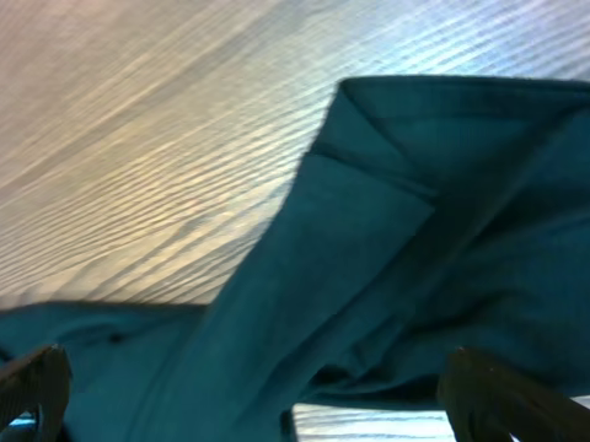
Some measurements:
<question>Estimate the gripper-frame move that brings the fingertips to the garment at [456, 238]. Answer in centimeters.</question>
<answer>Right: 10.1 cm, then down: 2.1 cm, then forward: 10.7 cm</answer>
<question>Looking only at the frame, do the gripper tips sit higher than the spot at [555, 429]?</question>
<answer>Yes</answer>
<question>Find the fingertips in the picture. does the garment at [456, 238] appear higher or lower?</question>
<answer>Higher</answer>
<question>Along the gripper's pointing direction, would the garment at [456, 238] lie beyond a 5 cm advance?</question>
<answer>Yes</answer>
